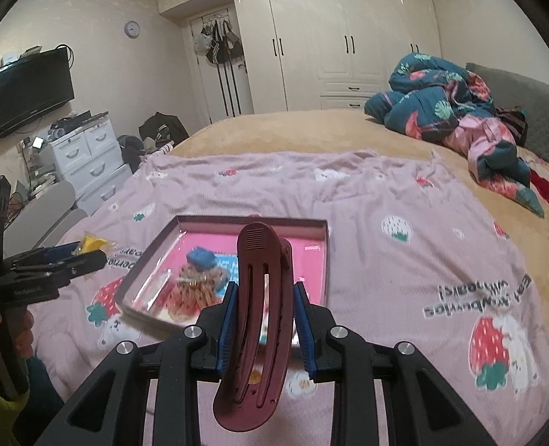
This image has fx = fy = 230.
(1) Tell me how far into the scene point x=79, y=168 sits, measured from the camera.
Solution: The camera is 101.5 centimeters from point x=79, y=168.
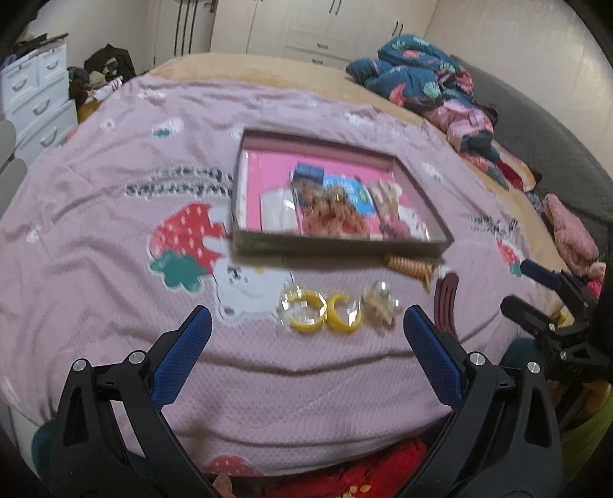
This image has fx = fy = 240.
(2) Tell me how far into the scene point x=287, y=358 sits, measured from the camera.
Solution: The camera is 18.1 centimeters from point x=287, y=358.
